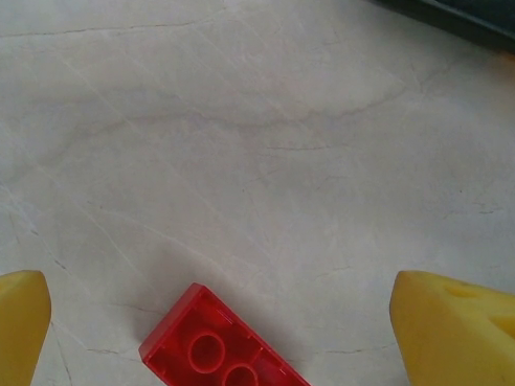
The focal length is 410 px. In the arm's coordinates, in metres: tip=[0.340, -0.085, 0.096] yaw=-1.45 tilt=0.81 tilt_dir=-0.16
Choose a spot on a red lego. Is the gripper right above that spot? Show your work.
Red lego: pixel (200, 347)
Spot straight below the gripper: (164, 286)
Gap right in the picture ≈ 0.010 m
Gap up in the picture ≈ -0.020 m
Picture right, in the arm's axes = (cos(yaw), sin(yaw)) = (cos(-1.45), sin(-1.45)) = (0.121, -0.993)
Picture up, in the arm's axes = (-sin(yaw), cos(yaw)) = (0.993, 0.121)
Move = gap right × picture right + gap up × picture up = 0.010 × (0.121, -0.993) + (-0.020) × (0.993, 0.121) = (-0.019, -0.012) m
Target = tip + move = (0.340, -0.085) + (-0.019, -0.012) = (0.321, -0.097) m
Distance to move = √((-0.019)² + (-0.012)²) = 0.022 m
Lined up (within 0.02 m)? 0.022 ≥ 0.02, so no
